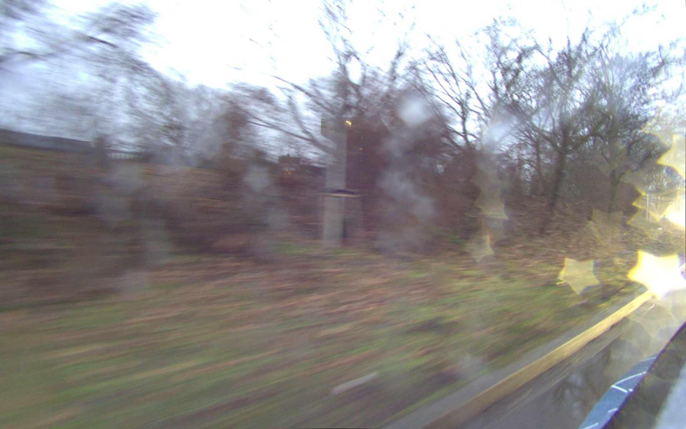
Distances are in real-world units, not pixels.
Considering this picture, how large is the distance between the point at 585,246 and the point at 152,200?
517 inches

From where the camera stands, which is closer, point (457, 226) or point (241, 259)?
point (241, 259)

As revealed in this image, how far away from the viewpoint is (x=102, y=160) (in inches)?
260

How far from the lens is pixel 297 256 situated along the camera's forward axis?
5863 millimetres

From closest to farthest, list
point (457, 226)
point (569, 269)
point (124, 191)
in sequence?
point (124, 191) → point (569, 269) → point (457, 226)

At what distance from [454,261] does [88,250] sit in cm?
649

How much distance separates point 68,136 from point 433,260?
326 inches

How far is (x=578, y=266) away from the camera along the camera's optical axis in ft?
29.7

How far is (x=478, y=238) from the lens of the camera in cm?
969

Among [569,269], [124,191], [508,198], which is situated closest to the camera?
[124,191]

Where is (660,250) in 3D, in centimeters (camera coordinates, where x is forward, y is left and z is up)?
(1305, -1183, -141)

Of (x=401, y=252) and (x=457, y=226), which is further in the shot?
(x=457, y=226)

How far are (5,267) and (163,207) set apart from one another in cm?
185

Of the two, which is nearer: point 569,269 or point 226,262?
point 226,262

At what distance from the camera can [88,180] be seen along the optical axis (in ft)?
18.9

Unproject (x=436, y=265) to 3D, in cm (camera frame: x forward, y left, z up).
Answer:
(710, -196, -106)

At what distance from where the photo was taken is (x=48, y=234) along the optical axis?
444 cm

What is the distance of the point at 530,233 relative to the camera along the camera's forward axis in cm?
1215

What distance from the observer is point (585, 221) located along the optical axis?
55.8ft

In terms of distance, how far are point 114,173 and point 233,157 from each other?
223 cm

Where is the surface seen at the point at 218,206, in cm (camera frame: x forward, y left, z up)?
(659, 224, 7)

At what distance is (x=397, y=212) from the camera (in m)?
7.97

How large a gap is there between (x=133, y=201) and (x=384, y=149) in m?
6.50
